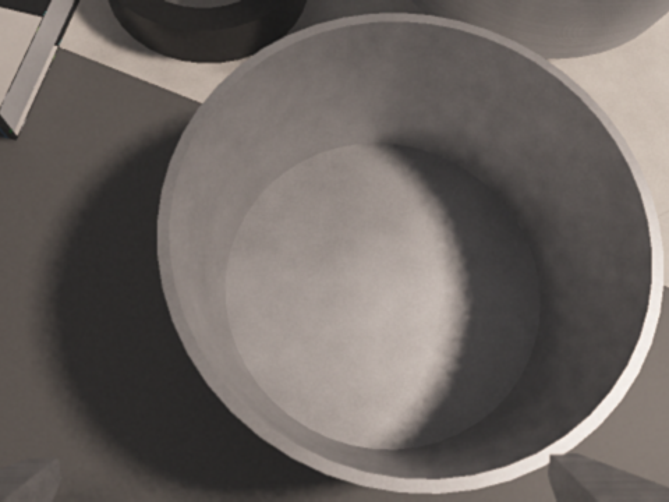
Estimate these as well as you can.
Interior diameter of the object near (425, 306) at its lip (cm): 15.6
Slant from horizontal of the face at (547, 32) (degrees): 80
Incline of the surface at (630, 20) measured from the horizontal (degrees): 80
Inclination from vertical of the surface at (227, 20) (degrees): 89
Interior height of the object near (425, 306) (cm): 7.1
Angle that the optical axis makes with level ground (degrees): 70
